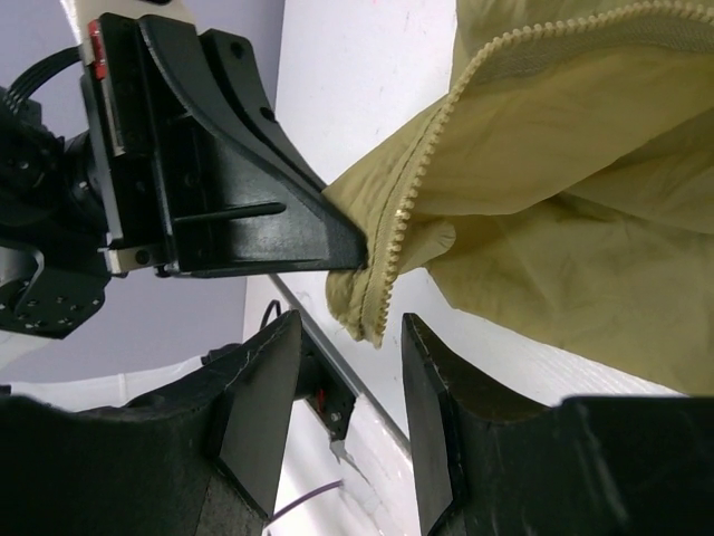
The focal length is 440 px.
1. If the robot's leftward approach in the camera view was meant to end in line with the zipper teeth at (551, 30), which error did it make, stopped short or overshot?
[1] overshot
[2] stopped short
[1]
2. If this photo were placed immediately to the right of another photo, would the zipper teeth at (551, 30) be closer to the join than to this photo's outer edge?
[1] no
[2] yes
[1]
